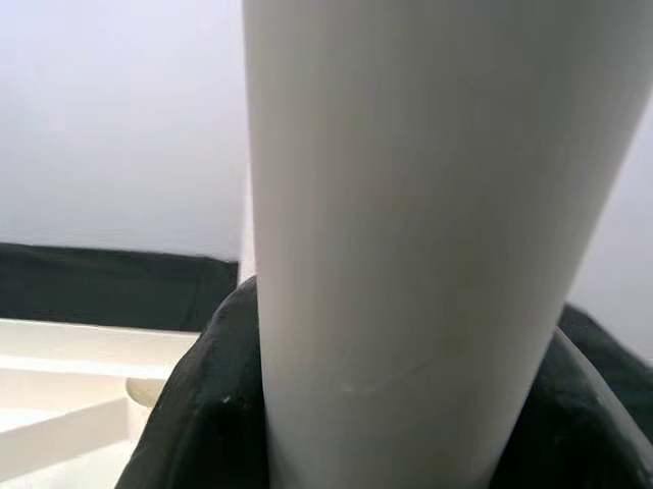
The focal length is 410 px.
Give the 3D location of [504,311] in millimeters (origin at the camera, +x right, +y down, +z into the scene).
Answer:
(24, 10, 56)

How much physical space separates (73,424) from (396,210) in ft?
0.842

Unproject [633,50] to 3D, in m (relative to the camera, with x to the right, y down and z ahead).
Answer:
(0.034, -0.021, 0.046)

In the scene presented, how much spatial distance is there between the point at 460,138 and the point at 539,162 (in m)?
0.010

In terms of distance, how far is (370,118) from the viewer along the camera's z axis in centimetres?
4.6

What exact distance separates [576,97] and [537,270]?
22 mm

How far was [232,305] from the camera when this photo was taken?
0.076m

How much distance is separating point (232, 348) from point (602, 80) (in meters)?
0.059

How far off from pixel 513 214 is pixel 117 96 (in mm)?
458

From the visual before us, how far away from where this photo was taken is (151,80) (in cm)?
41.5

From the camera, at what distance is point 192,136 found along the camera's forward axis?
0.431 m

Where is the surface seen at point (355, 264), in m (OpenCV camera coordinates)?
(0.004, 0.003, 0.054)

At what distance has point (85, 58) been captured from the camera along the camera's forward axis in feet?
1.332

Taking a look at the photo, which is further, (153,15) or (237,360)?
(153,15)

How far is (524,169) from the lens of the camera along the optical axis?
48 mm

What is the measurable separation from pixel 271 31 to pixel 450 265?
36 millimetres

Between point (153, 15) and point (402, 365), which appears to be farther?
point (153, 15)

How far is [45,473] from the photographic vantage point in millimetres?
215

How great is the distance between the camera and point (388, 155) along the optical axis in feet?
0.155

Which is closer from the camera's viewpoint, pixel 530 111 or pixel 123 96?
pixel 530 111

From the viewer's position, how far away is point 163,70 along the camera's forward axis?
1.355 feet
